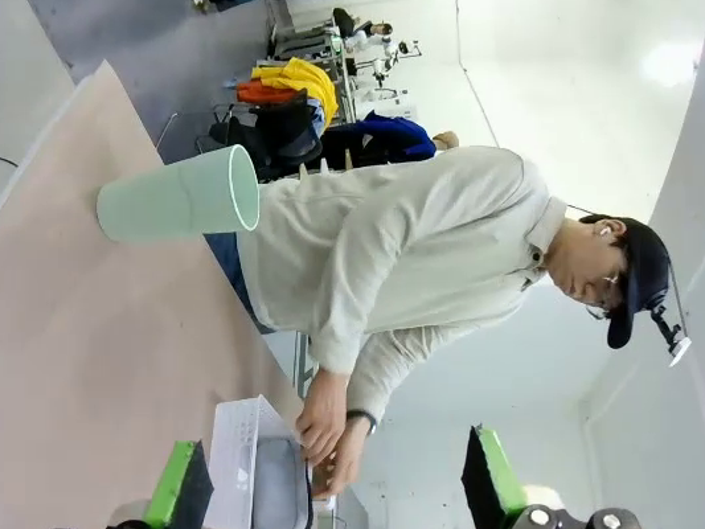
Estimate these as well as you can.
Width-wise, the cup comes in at 2.9 inches.
